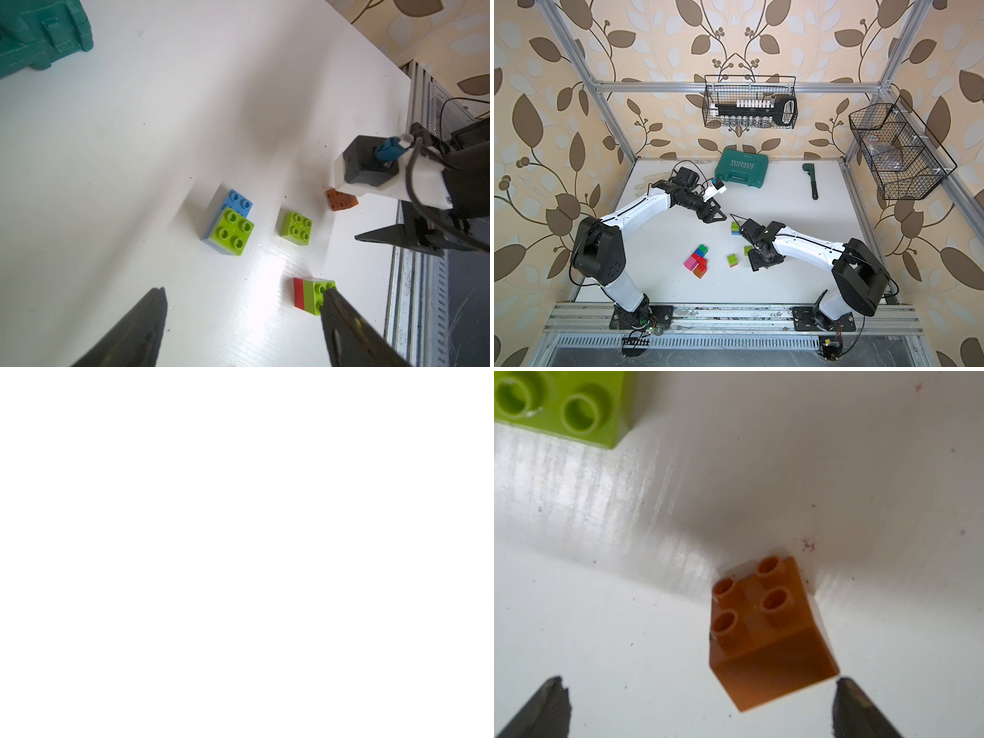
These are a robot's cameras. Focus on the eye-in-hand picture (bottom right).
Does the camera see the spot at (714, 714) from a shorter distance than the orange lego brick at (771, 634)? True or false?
False
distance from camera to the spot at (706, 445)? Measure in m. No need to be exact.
0.11 m
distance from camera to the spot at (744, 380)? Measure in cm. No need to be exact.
10 cm
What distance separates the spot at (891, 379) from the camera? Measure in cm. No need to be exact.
11 cm
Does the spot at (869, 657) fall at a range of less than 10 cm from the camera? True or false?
False
